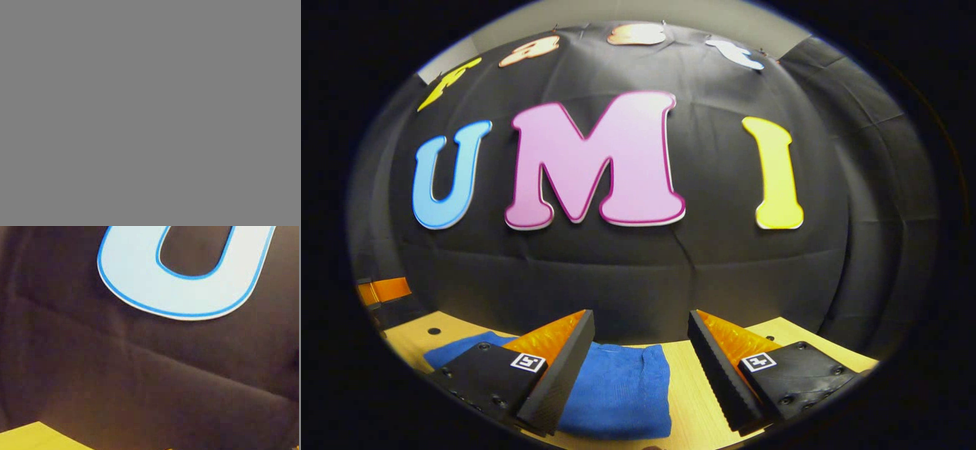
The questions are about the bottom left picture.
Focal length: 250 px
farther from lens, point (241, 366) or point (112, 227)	Point (112, 227).
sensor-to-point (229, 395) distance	332 mm.
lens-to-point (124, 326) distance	379 mm.
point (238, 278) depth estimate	319 mm.
